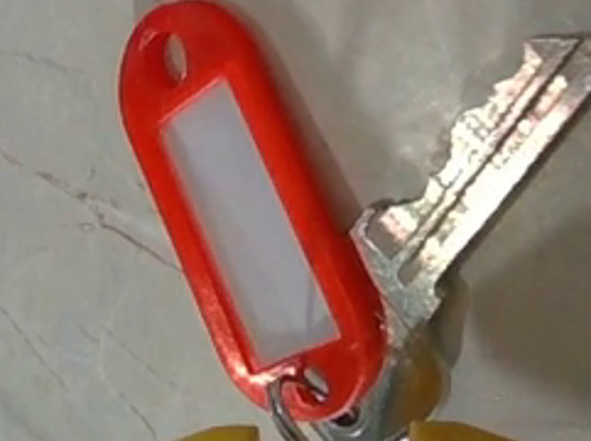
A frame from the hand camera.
Query: Does nudging the silver key near (x=413, y=241) on its right side, as the camera sees it, move it farther or closer, relative to the red-tagged key near (x=283, y=285)?
Result: closer
Query: Which side should I shove the silver key near (x=413, y=241) from, right or left, so it slides out of the frame across the more distant side edge?
Result: right
